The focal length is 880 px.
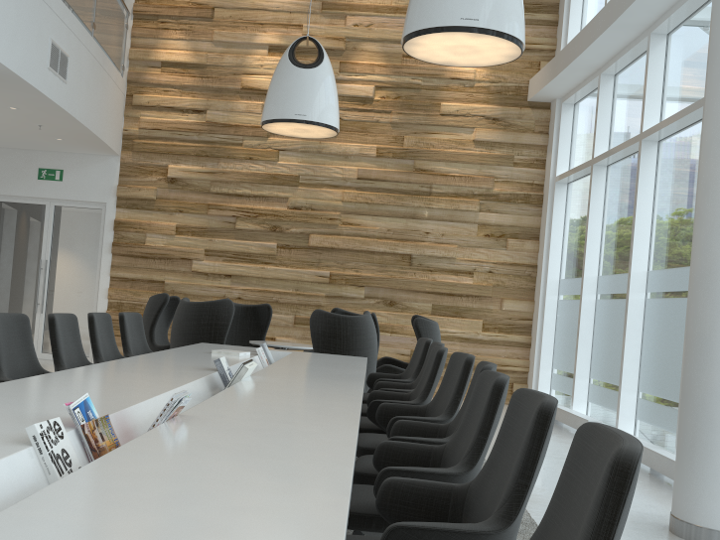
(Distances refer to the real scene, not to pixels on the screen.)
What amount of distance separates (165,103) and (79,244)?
96.4 inches

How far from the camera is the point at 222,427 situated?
2.93 m

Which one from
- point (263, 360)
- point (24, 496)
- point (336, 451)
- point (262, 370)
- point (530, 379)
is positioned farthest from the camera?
point (530, 379)

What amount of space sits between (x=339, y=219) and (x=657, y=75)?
5.00 metres

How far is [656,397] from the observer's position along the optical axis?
8453 millimetres

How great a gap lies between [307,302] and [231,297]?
1.10 metres

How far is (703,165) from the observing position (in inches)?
212

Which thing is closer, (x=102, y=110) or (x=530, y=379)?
(x=102, y=110)

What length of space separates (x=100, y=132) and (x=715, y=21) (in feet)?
27.0

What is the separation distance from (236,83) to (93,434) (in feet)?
35.0

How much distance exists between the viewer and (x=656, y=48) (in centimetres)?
914

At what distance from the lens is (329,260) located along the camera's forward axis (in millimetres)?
12647

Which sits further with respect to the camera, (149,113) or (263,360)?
(149,113)

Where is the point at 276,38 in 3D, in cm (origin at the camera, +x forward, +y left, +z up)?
(1280, 121, 335)

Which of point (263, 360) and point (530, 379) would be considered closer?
point (263, 360)

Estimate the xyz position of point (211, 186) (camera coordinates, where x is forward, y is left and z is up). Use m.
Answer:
(12.79, 2.17, 1.22)

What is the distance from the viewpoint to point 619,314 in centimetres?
976

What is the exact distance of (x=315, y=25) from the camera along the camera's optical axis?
12.8 m

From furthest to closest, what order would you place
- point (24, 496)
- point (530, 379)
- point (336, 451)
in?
point (530, 379) > point (336, 451) > point (24, 496)

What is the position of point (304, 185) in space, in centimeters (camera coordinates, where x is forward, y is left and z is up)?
(1273, 81, 122)

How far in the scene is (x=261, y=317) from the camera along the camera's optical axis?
36.6 ft

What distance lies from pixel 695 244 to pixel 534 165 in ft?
24.0

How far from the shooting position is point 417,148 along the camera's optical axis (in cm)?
1264
